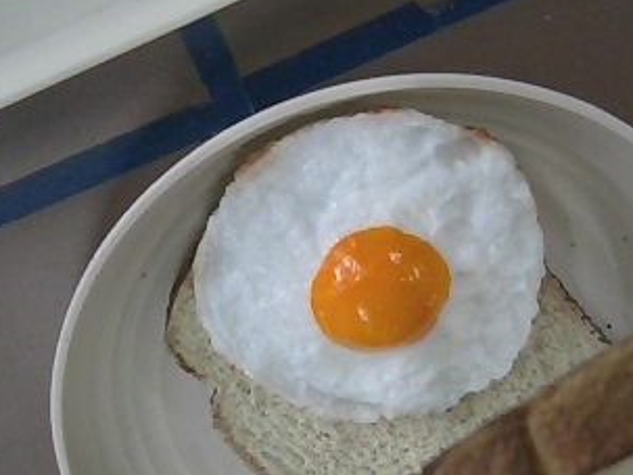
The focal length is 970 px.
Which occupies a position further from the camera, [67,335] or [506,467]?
[67,335]

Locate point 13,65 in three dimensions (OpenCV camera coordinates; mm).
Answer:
(-78, -44, 250)

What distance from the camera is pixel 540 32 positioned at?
10.14 inches

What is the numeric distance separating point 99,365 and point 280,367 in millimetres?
52

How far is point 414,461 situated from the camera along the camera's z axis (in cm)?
28.6

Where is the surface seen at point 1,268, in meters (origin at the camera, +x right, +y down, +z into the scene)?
(-0.090, 0.009, 0.275)

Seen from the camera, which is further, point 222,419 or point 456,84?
point 222,419

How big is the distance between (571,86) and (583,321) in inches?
2.60

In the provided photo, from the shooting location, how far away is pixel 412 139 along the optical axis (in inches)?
9.47

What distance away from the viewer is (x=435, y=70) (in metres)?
0.26

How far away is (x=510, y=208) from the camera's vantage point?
0.817 ft

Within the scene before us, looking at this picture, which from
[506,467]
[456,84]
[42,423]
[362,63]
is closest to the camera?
[506,467]

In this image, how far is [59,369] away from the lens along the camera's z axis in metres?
0.26

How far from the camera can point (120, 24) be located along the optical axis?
24.8 cm

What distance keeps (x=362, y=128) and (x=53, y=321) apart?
11.0cm

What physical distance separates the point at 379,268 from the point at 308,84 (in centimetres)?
5.3

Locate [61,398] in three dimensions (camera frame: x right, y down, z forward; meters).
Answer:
(-0.069, 0.044, 0.261)

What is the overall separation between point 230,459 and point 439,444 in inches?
2.53

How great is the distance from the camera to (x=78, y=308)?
0.820 ft

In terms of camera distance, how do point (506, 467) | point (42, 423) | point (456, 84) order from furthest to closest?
point (42, 423), point (456, 84), point (506, 467)

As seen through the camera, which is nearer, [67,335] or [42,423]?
[67,335]

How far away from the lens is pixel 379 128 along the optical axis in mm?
240
